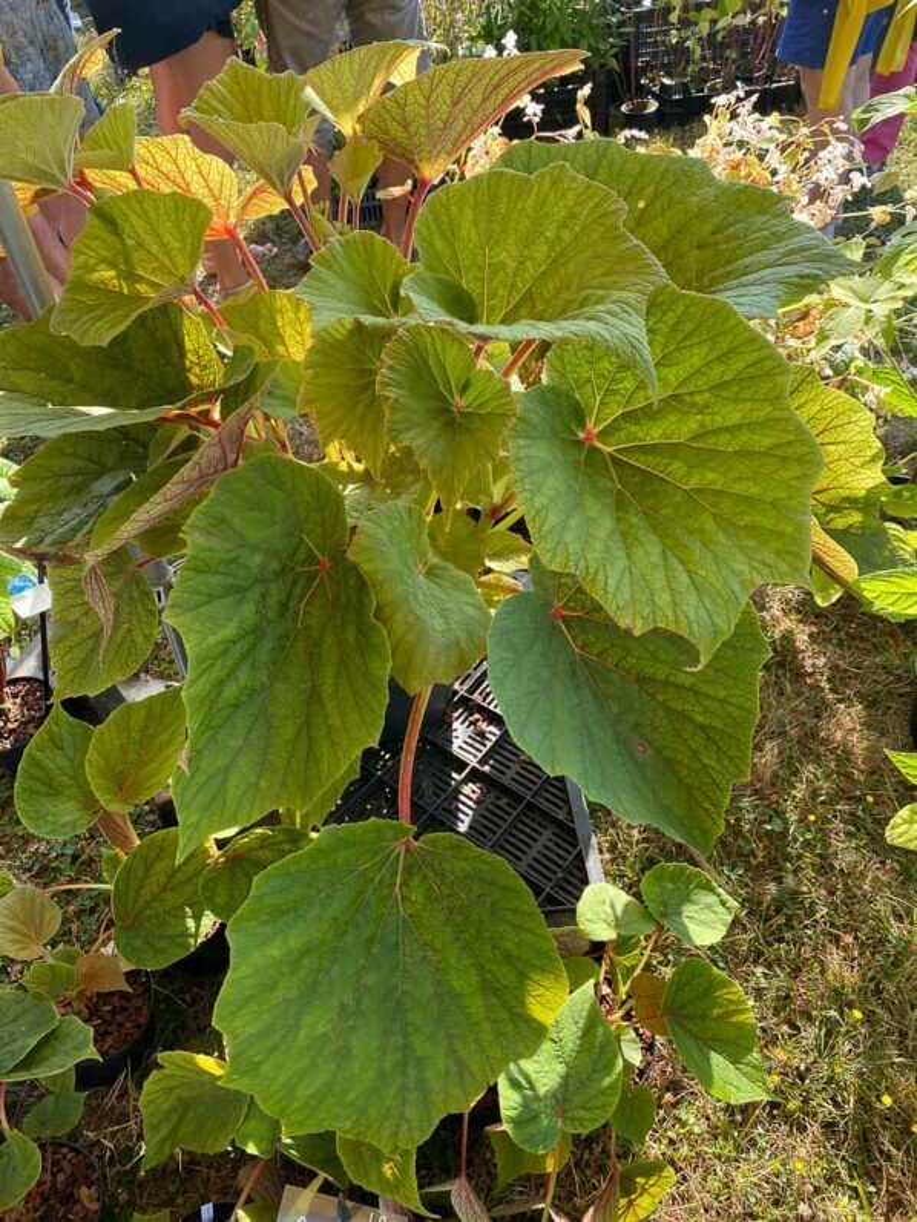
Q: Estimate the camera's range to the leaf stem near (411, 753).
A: roughly 929 mm
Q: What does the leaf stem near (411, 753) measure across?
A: roughly 10 mm
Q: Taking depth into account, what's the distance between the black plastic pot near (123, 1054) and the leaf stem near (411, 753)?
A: roughly 490 mm
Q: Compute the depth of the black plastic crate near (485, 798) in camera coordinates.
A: roughly 1307 mm
